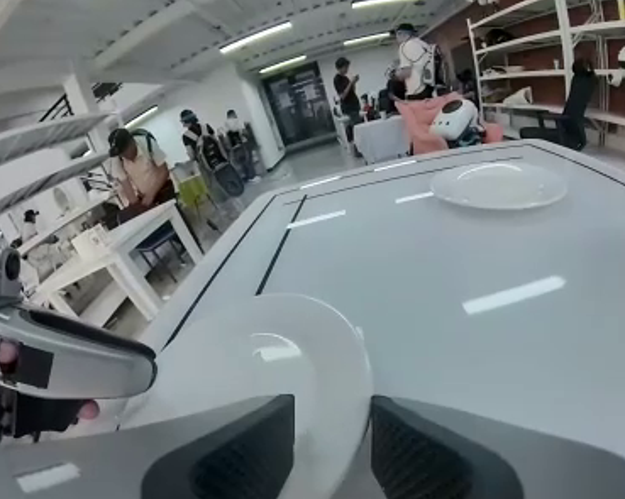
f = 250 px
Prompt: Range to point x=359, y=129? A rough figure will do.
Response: 122in

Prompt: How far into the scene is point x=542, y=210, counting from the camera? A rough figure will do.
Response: 7in

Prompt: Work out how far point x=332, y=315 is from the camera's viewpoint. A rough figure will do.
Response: 5in

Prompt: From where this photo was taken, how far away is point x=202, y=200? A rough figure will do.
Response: 158in

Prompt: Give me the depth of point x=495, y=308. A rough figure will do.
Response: 5in

